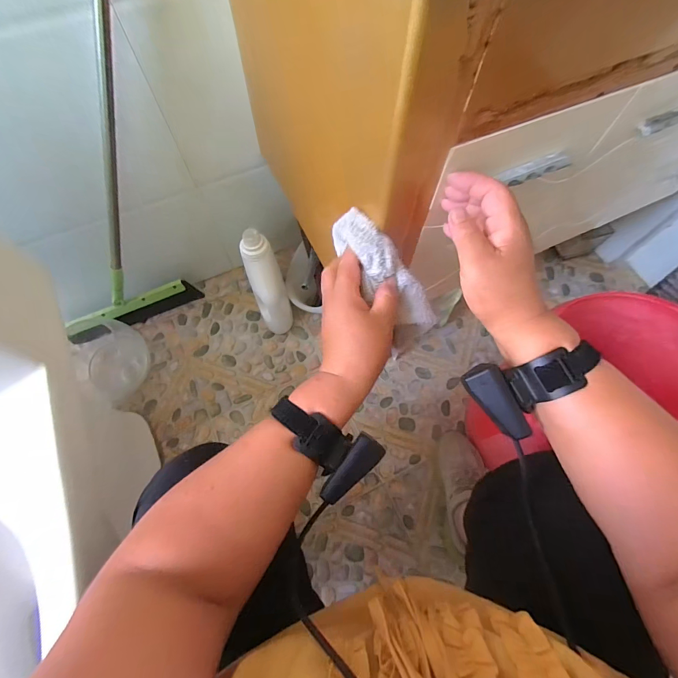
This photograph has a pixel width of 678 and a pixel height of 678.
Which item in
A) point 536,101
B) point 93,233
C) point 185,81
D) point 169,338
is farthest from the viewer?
point 169,338

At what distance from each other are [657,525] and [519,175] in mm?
322

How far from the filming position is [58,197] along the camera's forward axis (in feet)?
2.202

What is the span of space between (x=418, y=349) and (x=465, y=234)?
62.4cm

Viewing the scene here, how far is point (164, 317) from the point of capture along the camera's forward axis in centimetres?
93.3

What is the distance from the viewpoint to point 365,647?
0.802 ft

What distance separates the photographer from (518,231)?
0.971 feet

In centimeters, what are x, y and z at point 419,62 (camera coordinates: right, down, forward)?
(4.9, -16.8, 21.6)

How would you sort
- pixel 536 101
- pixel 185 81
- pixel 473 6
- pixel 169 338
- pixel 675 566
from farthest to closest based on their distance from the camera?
pixel 169 338, pixel 185 81, pixel 536 101, pixel 675 566, pixel 473 6

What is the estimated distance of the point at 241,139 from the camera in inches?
29.20

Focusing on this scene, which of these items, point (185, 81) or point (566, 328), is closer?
point (566, 328)

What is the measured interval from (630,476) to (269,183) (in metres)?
0.870

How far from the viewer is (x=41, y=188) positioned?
2.094 ft

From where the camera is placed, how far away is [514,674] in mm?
207

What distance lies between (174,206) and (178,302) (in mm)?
273

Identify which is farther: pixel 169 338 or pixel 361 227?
pixel 169 338

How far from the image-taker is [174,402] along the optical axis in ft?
2.845

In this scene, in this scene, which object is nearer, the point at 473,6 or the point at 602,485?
the point at 473,6

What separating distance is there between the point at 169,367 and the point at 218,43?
26.51 inches

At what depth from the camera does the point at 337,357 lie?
339 millimetres

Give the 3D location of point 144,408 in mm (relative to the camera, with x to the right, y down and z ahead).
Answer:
(-461, 163, 841)

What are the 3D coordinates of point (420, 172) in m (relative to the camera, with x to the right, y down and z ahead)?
(0.071, -0.145, 0.309)

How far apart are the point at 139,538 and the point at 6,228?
0.599 metres
